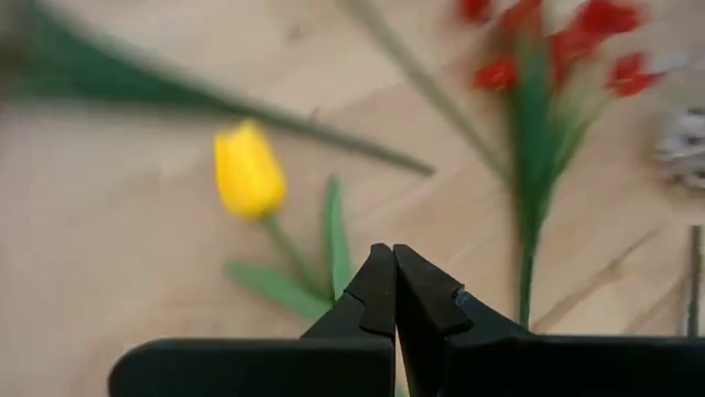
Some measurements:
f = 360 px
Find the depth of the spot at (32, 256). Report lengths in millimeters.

Roughly 166 mm

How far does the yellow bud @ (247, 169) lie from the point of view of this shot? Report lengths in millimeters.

Roughly 172 mm

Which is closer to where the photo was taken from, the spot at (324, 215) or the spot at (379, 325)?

The spot at (379, 325)

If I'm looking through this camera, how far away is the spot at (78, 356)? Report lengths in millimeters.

Roughly 167 mm

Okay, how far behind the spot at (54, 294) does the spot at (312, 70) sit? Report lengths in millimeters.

Roughly 51 mm

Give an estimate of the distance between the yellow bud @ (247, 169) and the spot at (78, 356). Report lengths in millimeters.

Roughly 119 mm

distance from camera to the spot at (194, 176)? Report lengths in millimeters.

Roughly 191 mm

